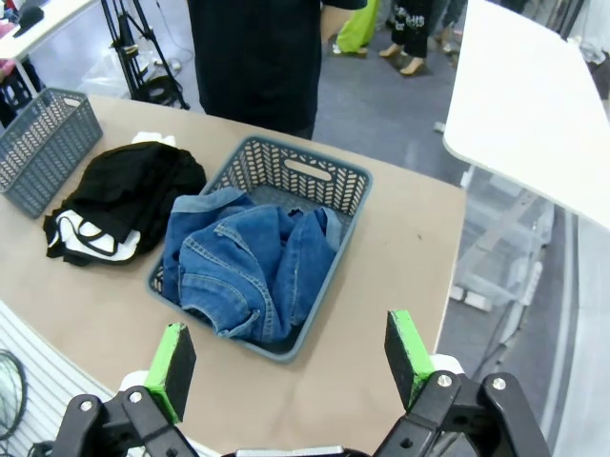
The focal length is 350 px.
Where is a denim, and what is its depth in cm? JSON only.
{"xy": [244, 264], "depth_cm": 42.1}
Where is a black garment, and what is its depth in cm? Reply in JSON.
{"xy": [257, 47], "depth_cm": 65.3}
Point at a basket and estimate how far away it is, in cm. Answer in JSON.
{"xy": [55, 130], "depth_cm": 58.7}
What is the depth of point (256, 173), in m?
0.614
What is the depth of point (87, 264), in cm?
56.7
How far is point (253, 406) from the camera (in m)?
0.466
